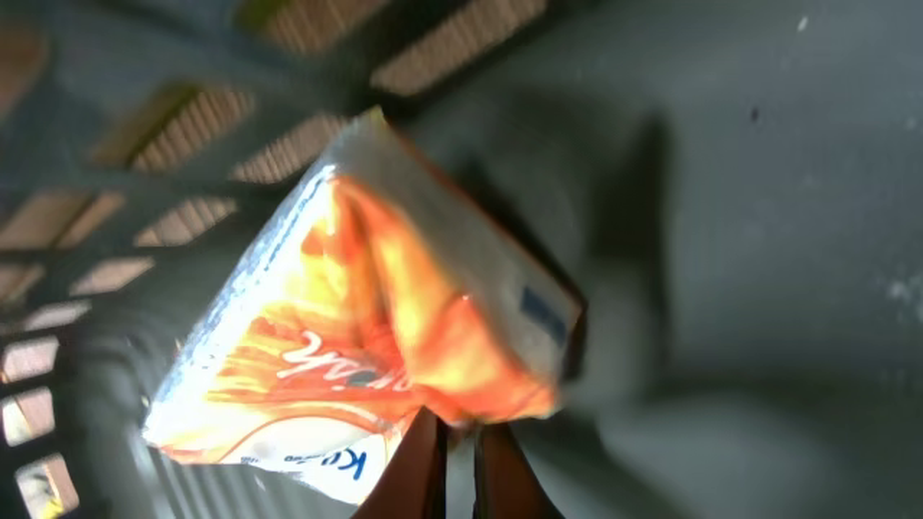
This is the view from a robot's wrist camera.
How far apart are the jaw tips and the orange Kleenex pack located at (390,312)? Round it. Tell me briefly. From the end effector fingertips to the orange Kleenex pack located at (390,312) it is 4cm.
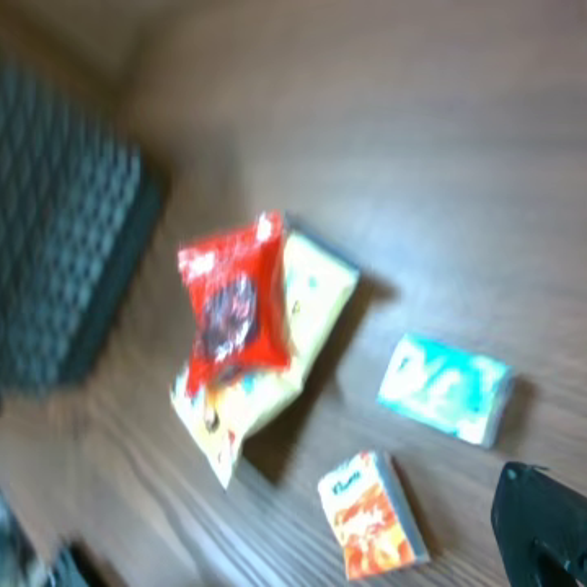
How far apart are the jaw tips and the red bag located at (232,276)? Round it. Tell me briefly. From the end effector fingertips to the red bag located at (232,276) it is 38cm.
